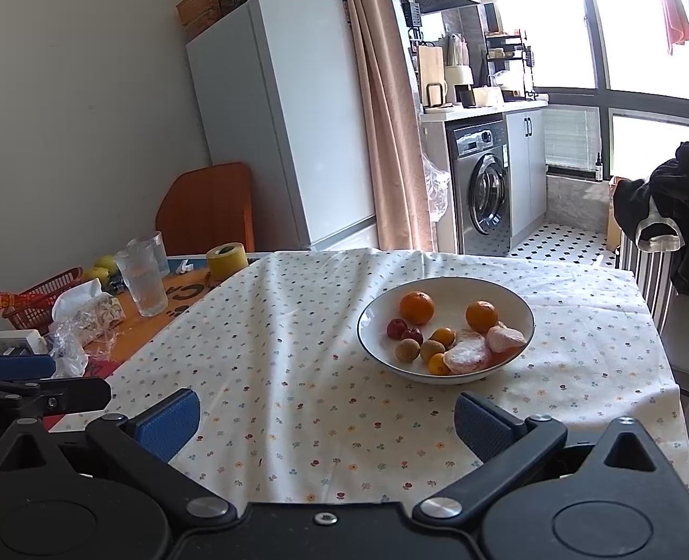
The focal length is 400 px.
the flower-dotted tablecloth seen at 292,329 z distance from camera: 557 mm
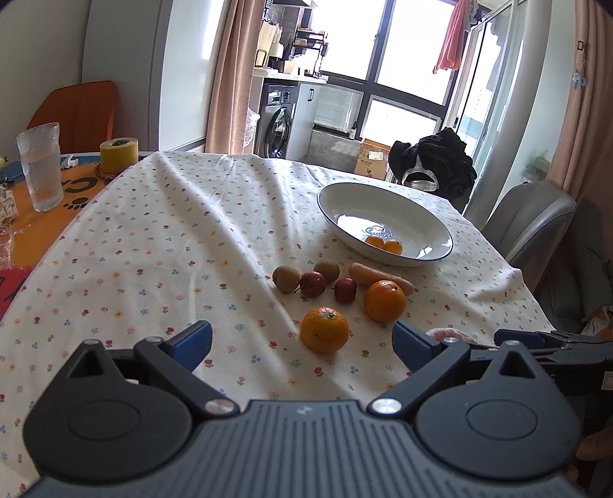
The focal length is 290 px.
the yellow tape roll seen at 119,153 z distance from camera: 423 mm
